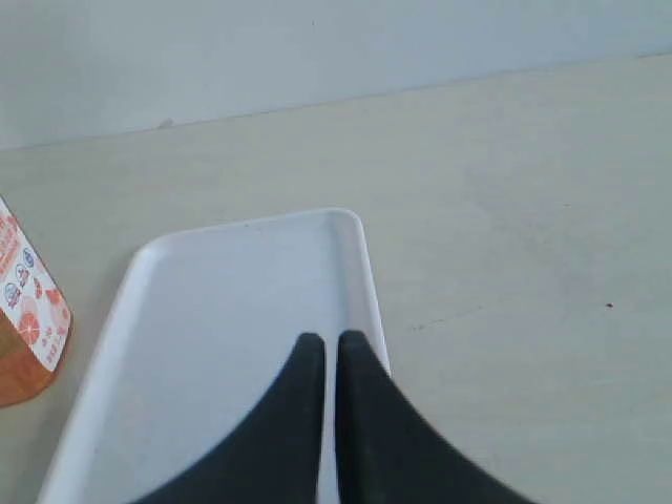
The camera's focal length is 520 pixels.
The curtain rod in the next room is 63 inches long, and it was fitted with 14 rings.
The point at x=412, y=245 is how far from the camera? (in centimetres) Roughly is fine.
roughly 42 cm
Is the point at x=342, y=140 set back farther from the camera than the point at x=533, y=319?
yes
How far do you reckon the point at x=298, y=243 is from the point at x=342, y=140? (in centimetres) Roughly is fine.
roughly 19 cm
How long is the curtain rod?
The curtain rod is 63 inches long.
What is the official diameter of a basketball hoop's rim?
18 inches (about 46 cm)
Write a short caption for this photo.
A black gripper reaches over a shallow white tray on a pale surface, with a patterned orange and white object at the left edge.
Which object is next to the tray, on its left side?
An orange and white object with round fruit-like pictures
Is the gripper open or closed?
The gripper is closed or very nearly closed, with only a thin gap between its fingers.
